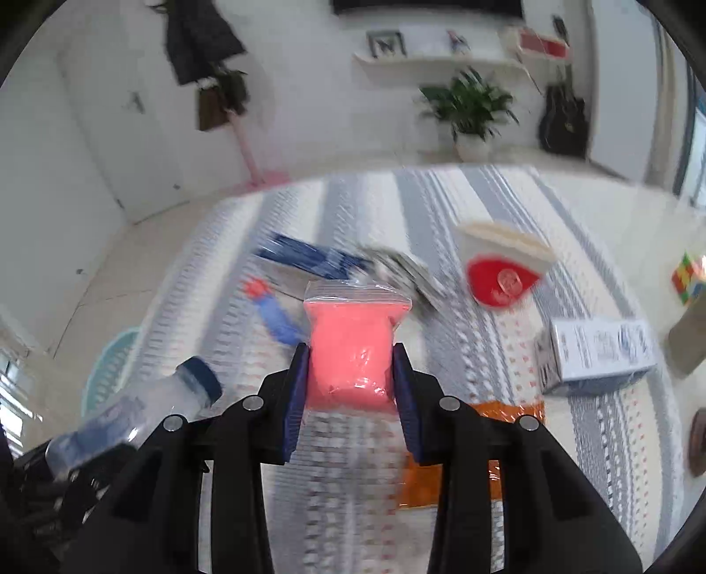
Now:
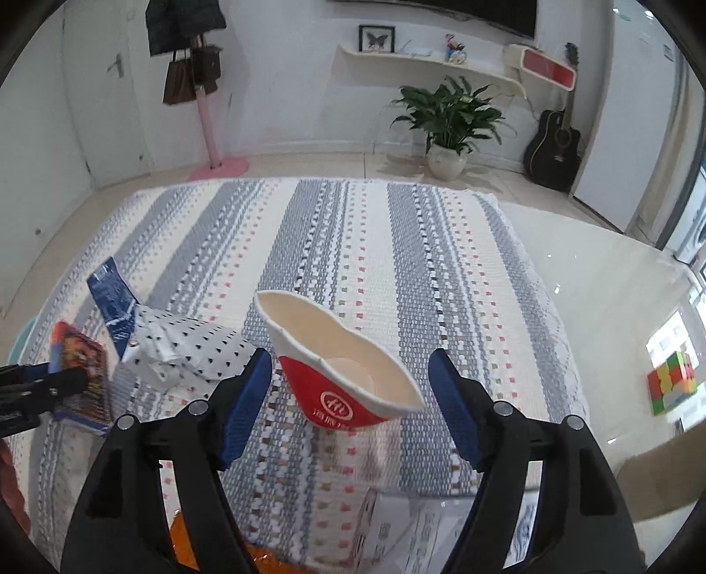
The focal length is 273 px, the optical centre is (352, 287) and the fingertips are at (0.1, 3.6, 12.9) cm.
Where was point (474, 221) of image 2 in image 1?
[528, 186]
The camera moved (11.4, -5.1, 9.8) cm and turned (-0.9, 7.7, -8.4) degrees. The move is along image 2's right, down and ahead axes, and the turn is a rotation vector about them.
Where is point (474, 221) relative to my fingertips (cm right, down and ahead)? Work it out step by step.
Same point in image 1: (528, 186)
Lens distortion: too large to triangulate
Depth ≈ 30.3 cm
Right of the camera ≈ 14.9 cm
Down from the camera ≈ -8.1 cm
From the fingertips = (right, down, depth) - fingertips = (14.9, -8.1, 30.3) - (0.1, 3.6, 12.9) = (14.8, -11.7, 17.4) cm
Is that point where the fingertips would close? no
